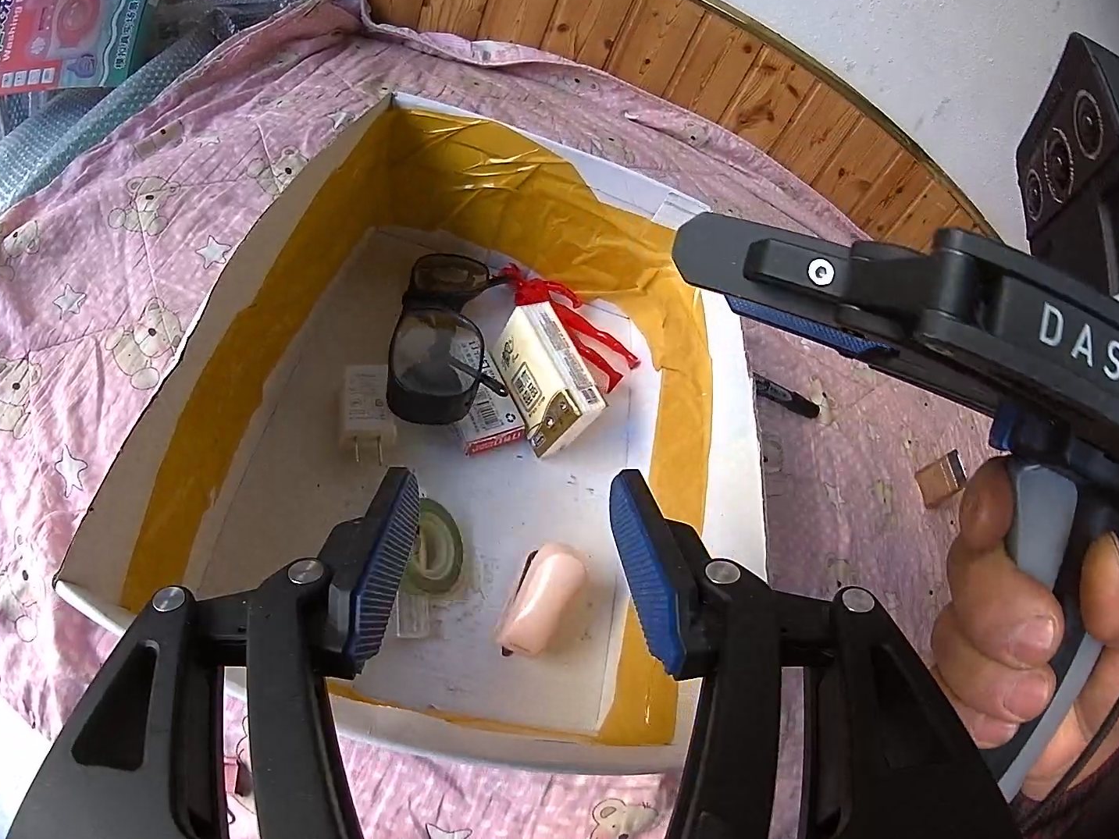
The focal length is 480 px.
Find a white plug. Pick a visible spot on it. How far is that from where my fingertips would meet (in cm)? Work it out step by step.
Where the fingertips would meet: at (511, 480), depth: about 13.1 cm
White plug: at (365, 408), depth: about 24.7 cm
Ahead = object depth - fingertip depth = 24.7 - 13.1 = 11.6 cm
Right of the fingertips: about -7.8 cm
Down from the fingertips: about -0.6 cm
Straight-line distance = sqrt(ahead^2 + right^2 + down^2) = sqrt(11.6^2 + (-7.8)^2 + (-0.6)^2) = 14.0 cm
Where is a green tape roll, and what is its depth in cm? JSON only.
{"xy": [440, 549], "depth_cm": 23.0}
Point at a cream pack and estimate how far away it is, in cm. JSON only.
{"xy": [549, 385], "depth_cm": 25.9}
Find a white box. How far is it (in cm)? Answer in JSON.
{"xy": [736, 420], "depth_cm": 19.7}
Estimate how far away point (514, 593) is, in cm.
23.1
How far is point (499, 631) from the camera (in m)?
0.215
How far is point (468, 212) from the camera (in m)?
0.322
